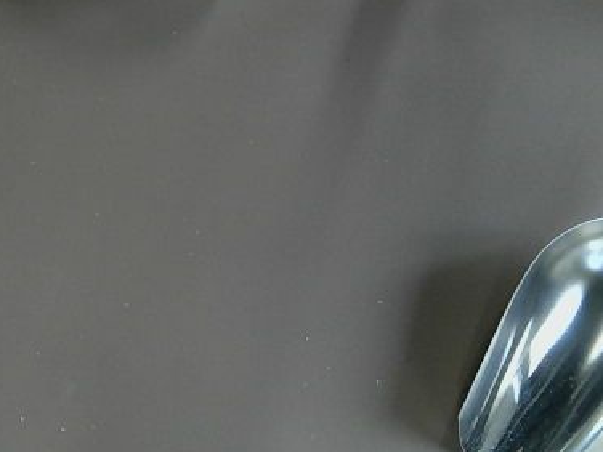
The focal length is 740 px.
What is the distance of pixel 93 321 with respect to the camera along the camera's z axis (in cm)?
39.2

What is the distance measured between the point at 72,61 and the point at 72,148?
51 millimetres

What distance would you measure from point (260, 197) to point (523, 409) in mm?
176

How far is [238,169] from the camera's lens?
1.348 feet

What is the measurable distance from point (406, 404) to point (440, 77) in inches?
7.17

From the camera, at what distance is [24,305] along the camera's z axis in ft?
1.287

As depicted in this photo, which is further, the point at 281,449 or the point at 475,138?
the point at 475,138

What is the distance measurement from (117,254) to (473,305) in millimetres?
194

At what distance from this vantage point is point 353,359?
1.282 ft

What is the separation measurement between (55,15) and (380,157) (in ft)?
0.663

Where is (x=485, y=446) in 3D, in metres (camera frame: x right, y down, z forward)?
(0.093, 0.112, 0.373)

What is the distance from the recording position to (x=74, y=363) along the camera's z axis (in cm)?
38.7

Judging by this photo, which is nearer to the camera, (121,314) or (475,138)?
(121,314)

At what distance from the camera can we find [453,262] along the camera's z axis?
0.403 metres

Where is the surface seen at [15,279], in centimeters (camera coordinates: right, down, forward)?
(-15.5, 2.9, 39.5)

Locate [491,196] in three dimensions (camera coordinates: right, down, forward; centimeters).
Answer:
(10.4, -1.6, 41.1)

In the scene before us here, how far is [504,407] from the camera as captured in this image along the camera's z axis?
37.3cm

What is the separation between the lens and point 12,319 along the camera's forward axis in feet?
1.281

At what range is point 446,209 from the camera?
409mm

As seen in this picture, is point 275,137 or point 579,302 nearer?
point 579,302

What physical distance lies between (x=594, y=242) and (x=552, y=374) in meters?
0.069
